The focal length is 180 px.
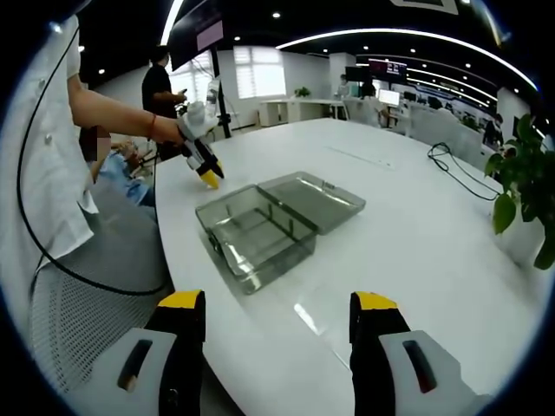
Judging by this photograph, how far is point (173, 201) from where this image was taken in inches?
15.55

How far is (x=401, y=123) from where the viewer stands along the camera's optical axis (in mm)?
1891

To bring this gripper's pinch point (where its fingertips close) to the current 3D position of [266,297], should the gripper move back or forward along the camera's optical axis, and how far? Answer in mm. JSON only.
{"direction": "forward", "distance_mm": 71}

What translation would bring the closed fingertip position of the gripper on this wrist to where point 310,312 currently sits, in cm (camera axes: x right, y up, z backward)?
(3.0, -4.7, -5.1)

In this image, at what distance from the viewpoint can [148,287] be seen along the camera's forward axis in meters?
0.173

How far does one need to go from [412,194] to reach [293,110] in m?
4.002

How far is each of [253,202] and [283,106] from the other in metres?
4.932

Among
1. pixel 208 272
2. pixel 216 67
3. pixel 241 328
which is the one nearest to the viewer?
pixel 241 328

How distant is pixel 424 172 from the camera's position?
1.411 ft

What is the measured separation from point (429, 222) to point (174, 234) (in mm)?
479

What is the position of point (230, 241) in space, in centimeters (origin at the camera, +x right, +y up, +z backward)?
(-7.4, -4.5, -27.4)

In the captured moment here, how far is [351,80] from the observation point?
9.206ft

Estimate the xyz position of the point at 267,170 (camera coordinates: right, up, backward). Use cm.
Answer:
(-2.8, 11.1, -47.7)

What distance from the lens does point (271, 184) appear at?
0.343 m

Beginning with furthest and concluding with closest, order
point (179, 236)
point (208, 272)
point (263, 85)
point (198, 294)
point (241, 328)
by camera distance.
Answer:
point (263, 85)
point (179, 236)
point (208, 272)
point (241, 328)
point (198, 294)

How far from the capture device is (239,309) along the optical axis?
0.604ft

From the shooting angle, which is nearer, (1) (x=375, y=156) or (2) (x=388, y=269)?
(2) (x=388, y=269)

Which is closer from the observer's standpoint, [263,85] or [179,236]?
[179,236]

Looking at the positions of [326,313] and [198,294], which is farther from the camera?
[326,313]

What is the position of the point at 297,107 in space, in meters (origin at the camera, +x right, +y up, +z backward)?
(0.424, 2.279, -3.496)

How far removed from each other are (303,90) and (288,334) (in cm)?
476.2

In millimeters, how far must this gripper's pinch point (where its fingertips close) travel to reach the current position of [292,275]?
96

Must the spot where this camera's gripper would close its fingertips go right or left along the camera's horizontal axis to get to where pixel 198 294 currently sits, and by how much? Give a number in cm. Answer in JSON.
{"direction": "left", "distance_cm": 4.9}

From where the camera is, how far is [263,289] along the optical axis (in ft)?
0.677

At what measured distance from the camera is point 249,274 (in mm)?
174

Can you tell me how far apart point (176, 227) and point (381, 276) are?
1.156 ft

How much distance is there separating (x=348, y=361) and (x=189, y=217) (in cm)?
35.2
